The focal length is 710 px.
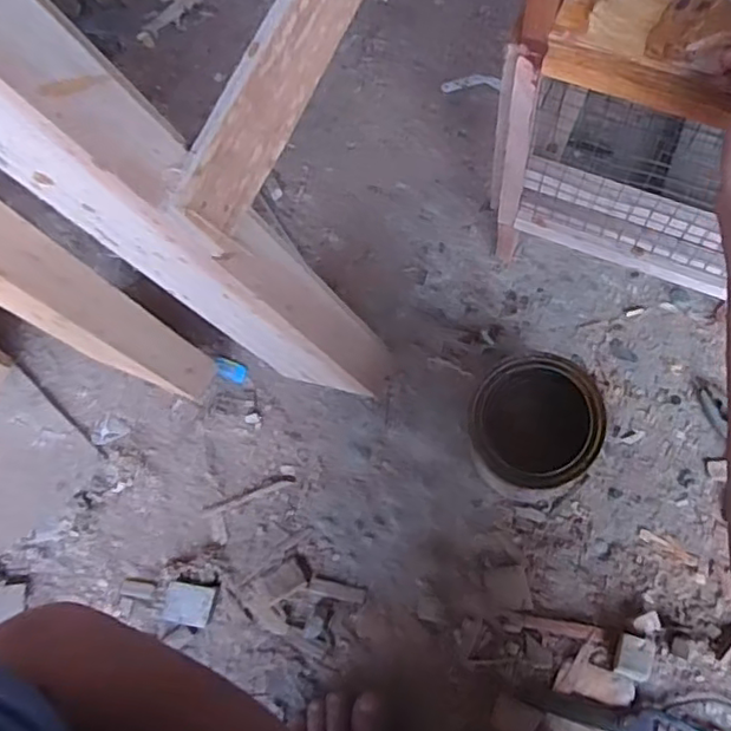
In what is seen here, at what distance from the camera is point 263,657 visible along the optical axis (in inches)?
26.32

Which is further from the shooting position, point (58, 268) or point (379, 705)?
point (379, 705)

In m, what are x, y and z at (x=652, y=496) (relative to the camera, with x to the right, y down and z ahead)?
(0.269, 0.123, 0.638)

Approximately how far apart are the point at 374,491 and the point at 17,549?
0.33 metres

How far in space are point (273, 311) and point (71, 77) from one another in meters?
0.21

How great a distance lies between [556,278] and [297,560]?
1.242ft

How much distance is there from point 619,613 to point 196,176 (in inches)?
19.85

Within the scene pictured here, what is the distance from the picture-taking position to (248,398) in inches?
28.75

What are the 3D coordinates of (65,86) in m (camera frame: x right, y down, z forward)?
(-0.144, -0.137, 0.364)

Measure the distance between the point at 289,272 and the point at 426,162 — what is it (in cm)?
33.4

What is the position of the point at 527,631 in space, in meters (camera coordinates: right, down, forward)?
(0.147, 0.239, 0.632)

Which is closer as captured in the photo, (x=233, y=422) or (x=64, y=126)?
(x=64, y=126)

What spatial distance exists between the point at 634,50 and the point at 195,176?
0.27m

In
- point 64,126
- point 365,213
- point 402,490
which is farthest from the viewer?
point 365,213

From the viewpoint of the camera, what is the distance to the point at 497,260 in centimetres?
72.1

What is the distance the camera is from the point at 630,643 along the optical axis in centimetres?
59.7

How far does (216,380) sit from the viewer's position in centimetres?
73.7

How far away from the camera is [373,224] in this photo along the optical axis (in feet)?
2.53

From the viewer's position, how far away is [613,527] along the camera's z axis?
64.1 centimetres

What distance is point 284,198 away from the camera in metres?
0.79

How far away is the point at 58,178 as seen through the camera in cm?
43.8

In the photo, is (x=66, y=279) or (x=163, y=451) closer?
(x=66, y=279)

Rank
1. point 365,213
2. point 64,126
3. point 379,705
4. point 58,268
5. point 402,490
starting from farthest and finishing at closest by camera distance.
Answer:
1. point 365,213
2. point 402,490
3. point 379,705
4. point 58,268
5. point 64,126
